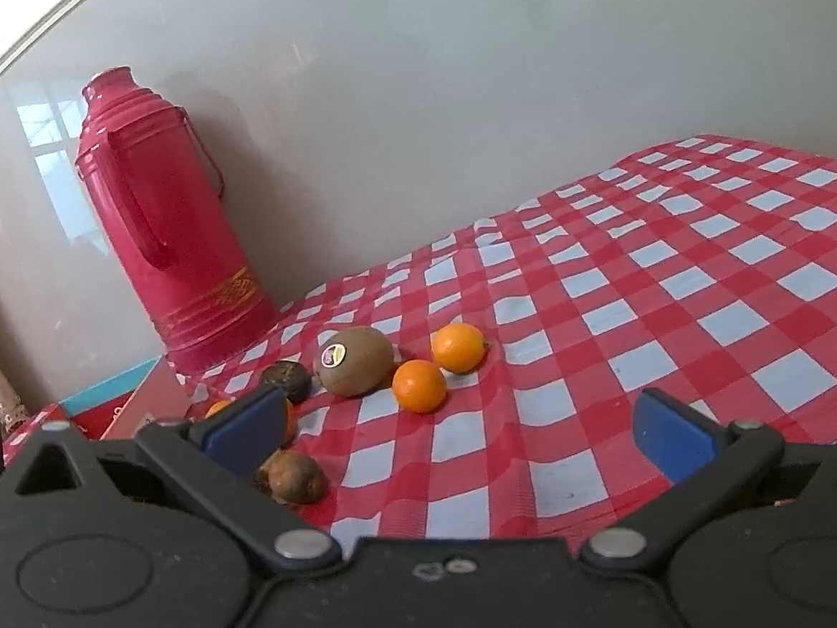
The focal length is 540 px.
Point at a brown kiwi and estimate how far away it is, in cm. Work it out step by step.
Location: (354, 362)
Edge pixels: (326, 389), (383, 334)
Size in the image = √((383 − 326)² + (389 − 334)²) = 79 px
Actual size ≈ 5.4 cm
Distance from the camera = focal length × actual size / size in the image = 540 × 5.4 / 79 = 36.9 cm
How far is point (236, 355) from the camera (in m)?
0.546
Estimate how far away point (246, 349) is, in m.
0.553
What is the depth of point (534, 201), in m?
0.622
